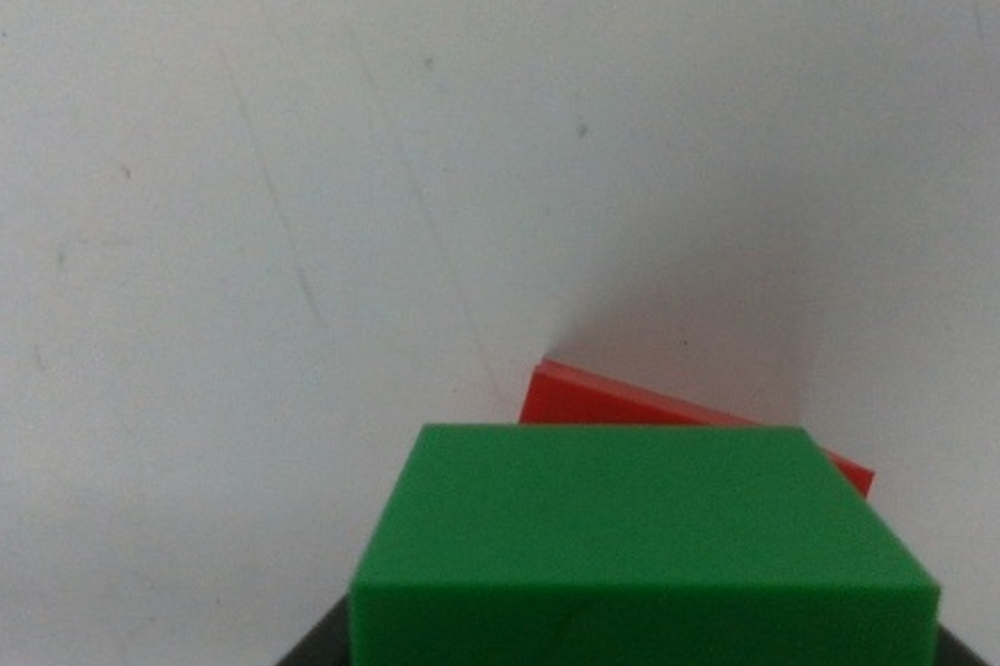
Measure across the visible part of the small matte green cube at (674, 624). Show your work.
Real size ≈ 5.3 cm
Opposite edges: (351, 624), (934, 624)
Size in the image = 934 − 351 = 583 px
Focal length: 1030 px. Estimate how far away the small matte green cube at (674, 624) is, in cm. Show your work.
Depth = focal length × real size ÷ size in the image = 1030 × 5.3 ÷ 583 = 9.4 cm
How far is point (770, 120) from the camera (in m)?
0.183
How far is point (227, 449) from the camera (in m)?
0.185
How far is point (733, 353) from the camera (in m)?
0.185
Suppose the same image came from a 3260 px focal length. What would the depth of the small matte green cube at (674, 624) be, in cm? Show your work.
Depth = focal length × real size ÷ size in the image = 3260 × 5.3 ÷ 583 = 29.6 cm
